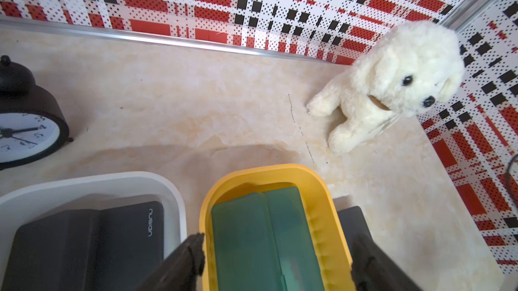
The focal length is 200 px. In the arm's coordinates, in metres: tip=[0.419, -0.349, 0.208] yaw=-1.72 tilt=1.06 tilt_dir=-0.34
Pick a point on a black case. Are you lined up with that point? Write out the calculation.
Black case: at (93, 251)
Where the gripper would land if lowered straight down: (230, 255)
Error right in the picture ≈ -0.129 m
Error up in the picture ≈ 0.002 m
Picture right, in the arm's axes = (cos(yaw), sin(yaw)) = (cos(-1.72), sin(-1.72)) = (-0.149, -0.989)
Picture up, in the arm's axes = (-sin(yaw), cos(yaw)) = (0.989, -0.149)
Move = error right · picture right + error up · picture up = -0.129 · (-0.149, -0.989) + 0.002 · (0.989, -0.149) = (0.021, 0.127) m
Target = tip + move = (0.419, -0.349) + (0.021, 0.127) = (0.440, -0.222) m
Distance to move = √(0.021² + 0.127²) = 0.129 m
Lined up (within 0.02 m)? 0.129 ≥ 0.02, so no
